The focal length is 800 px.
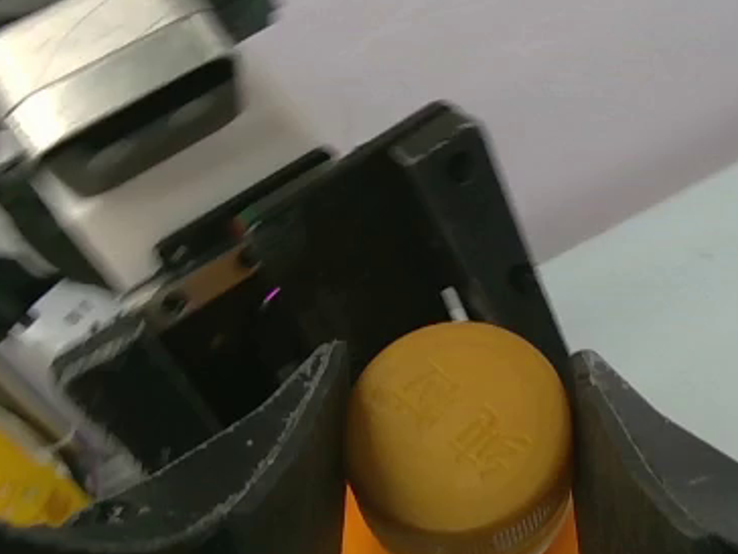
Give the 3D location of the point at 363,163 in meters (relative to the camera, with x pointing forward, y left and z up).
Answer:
(0.194, 0.001, 0.028)

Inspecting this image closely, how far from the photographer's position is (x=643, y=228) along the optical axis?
0.801 m

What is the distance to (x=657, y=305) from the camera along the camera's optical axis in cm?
71.5

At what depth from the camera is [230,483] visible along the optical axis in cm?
8.6

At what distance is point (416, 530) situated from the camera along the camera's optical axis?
0.126 m

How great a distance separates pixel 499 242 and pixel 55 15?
10.7 centimetres

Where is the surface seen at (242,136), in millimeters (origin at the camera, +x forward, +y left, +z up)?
(195, 30, 34)

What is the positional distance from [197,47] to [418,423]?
0.275 ft

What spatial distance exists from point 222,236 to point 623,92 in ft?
2.312

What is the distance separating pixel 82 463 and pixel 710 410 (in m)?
0.630

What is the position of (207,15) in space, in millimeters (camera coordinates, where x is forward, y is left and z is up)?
(160, 31, 51)

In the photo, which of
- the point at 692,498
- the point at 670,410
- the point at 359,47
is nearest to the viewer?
the point at 692,498

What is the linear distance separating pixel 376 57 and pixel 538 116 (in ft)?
0.602

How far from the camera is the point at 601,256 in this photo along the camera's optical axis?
79.6 cm

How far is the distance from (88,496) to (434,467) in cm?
79.3

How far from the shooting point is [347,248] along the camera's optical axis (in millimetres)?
197

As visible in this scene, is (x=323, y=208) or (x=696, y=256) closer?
(x=323, y=208)

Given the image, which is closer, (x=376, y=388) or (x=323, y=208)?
(x=376, y=388)

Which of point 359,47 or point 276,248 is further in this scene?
point 359,47

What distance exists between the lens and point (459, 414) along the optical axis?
5.26 inches

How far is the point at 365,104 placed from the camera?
756 mm

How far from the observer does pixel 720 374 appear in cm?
62.9

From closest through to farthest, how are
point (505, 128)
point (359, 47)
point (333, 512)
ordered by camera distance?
1. point (333, 512)
2. point (359, 47)
3. point (505, 128)
